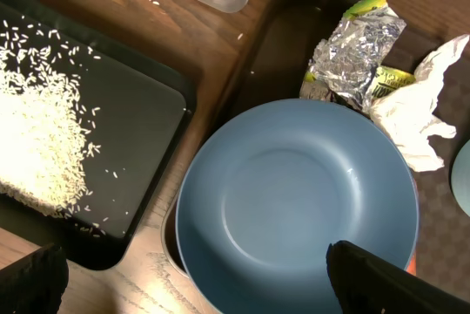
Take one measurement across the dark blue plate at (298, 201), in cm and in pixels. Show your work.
Physical size ≈ 19.9 cm
Edge pixels: (176, 206), (418, 206)
Size in pixels = 418 - 176 = 242 px
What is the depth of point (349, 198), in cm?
27.4
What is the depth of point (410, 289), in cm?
6.2
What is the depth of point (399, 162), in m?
0.229
